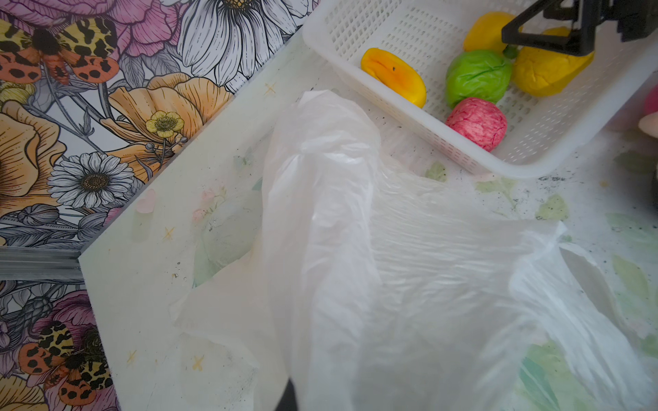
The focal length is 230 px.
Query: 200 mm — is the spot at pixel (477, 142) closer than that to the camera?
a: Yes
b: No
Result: b
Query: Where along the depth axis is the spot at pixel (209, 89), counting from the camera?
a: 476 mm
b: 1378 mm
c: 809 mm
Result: a
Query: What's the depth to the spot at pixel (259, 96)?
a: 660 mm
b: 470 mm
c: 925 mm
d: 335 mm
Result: b
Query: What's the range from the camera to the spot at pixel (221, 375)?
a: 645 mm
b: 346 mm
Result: b
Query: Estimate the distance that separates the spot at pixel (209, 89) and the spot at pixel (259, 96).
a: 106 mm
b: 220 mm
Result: a
